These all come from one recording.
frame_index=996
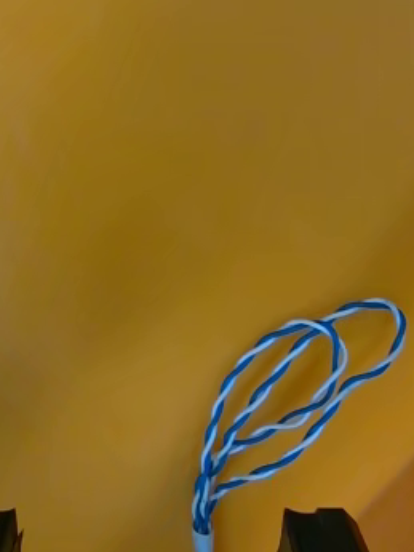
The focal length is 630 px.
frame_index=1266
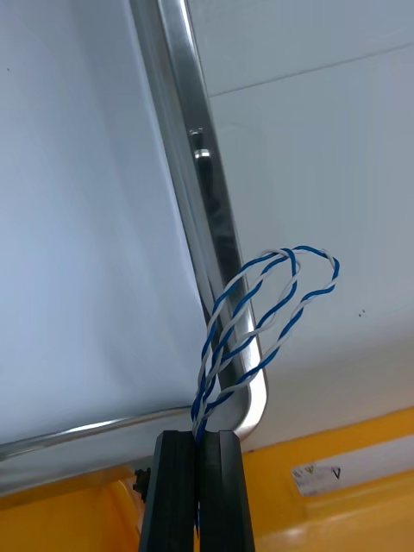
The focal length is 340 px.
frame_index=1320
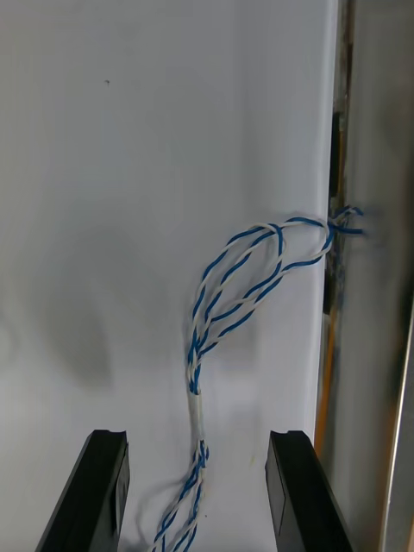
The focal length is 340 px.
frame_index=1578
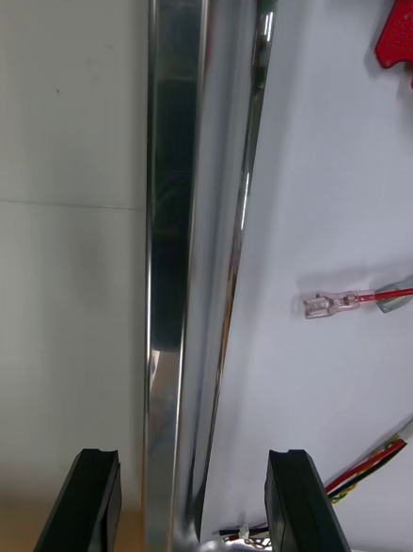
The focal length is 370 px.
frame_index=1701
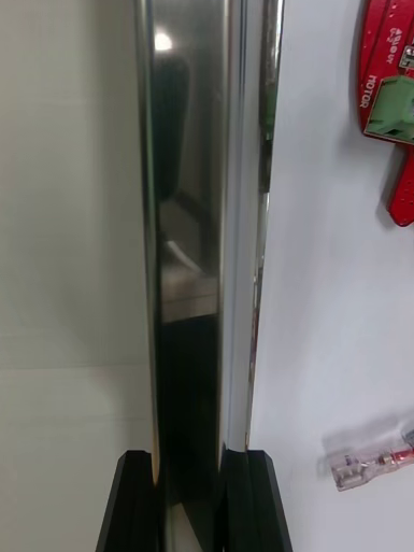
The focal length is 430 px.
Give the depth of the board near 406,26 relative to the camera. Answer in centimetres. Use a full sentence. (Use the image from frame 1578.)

The board near 406,26 sits 9.0 centimeters from the camera.

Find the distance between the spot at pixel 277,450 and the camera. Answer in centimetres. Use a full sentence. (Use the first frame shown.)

The estimated depth of the spot at pixel 277,450 from the camera is 16.0 centimeters.

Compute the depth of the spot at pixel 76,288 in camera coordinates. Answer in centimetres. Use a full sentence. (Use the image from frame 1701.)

The estimated depth of the spot at pixel 76,288 from the camera is 11.6 centimeters.

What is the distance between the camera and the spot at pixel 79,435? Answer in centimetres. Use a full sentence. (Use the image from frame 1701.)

The depth of the spot at pixel 79,435 is 13.5 centimeters.

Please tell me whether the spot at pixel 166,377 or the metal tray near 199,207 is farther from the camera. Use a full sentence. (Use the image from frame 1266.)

Between the spot at pixel 166,377 and the metal tray near 199,207, the one lying at greater depth is the spot at pixel 166,377.

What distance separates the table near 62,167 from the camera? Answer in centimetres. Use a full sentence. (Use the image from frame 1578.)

The distance from the camera to the table near 62,167 is 11.2 centimeters.

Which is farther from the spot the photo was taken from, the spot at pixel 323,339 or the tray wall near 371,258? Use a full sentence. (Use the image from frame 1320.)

Looking at the spot at pixel 323,339 and the tray wall near 371,258, the one further back is the spot at pixel 323,339.

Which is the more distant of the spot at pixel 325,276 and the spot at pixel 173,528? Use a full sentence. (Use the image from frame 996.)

Of the spot at pixel 325,276 and the spot at pixel 173,528, the one farther from the camera is the spot at pixel 173,528.

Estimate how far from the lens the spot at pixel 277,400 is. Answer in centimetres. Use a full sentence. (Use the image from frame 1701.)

The distance between the camera and the spot at pixel 277,400 comes out to 14.4 centimeters.

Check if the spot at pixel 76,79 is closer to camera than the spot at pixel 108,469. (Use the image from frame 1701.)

yes

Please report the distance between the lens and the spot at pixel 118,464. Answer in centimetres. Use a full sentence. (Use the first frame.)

Measured from the camera, the spot at pixel 118,464 is 15.4 centimeters away.

